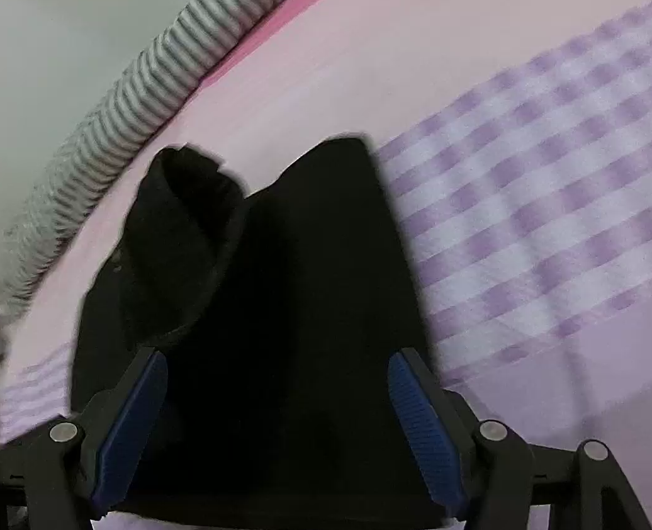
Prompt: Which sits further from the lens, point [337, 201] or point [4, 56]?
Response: point [4, 56]

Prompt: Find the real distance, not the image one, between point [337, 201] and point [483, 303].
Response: 89 mm

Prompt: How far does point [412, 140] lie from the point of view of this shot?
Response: 205 mm

